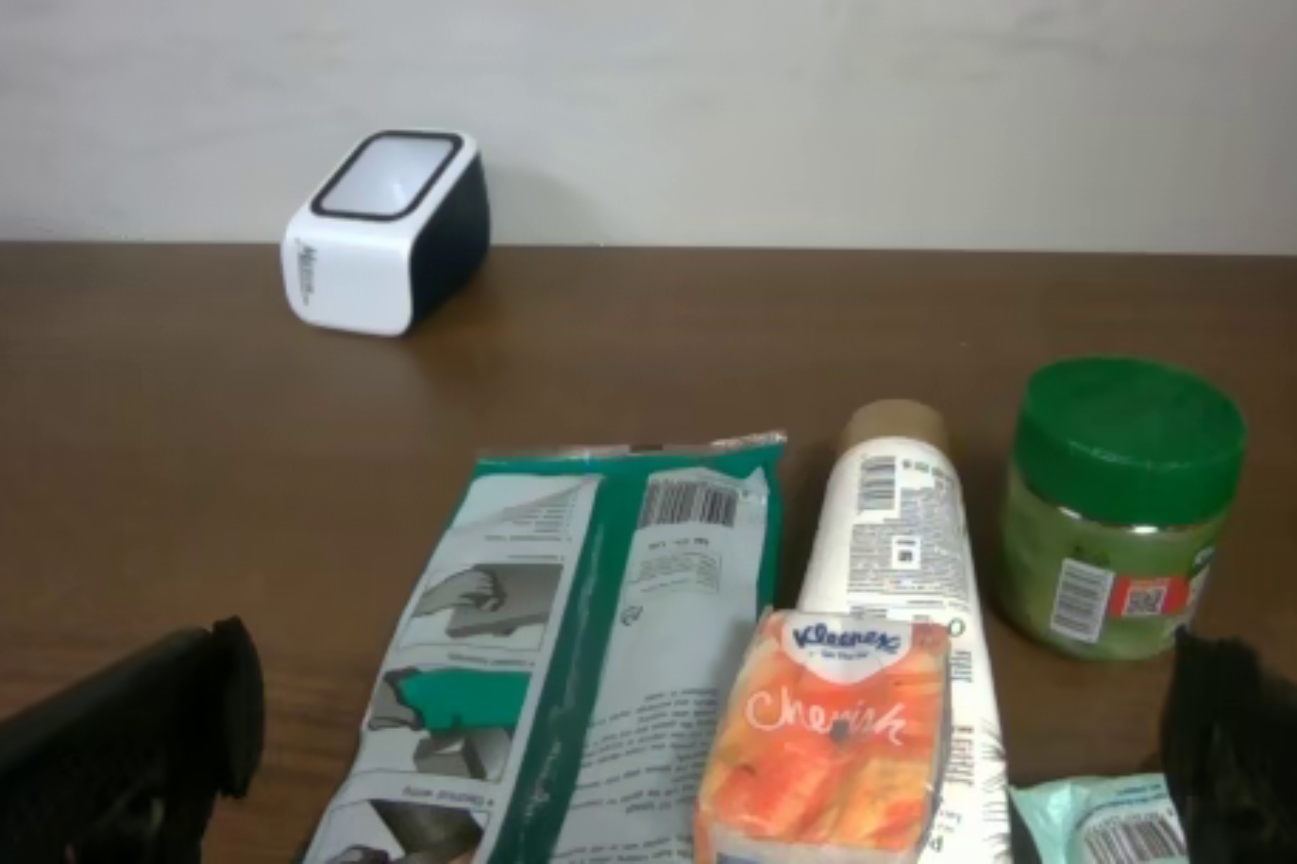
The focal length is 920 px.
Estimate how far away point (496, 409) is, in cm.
46.7
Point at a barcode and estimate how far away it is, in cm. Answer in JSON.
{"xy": [1080, 599], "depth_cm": 29.4}
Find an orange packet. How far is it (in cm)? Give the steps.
Location: (836, 726)
Endpoints: (717, 737), (947, 737)
Apparent span = 947 - 717 = 230 px
Real span ≈ 5.5 cm
Distance = focal length × real span / apparent span = 920 × 5.5 / 230 = 22.0 cm
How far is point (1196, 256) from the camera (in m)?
0.588
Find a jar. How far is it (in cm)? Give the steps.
Location: (1131, 434)
Endpoints: (1086, 655), (1145, 360)
Apparent span = √((1145 - 1086)² + (655 - 360)²) = 301 px
Real span ≈ 9.9 cm
Distance = focal length × real span / apparent span = 920 × 9.9 / 301 = 30.3 cm
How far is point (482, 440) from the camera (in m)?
0.441
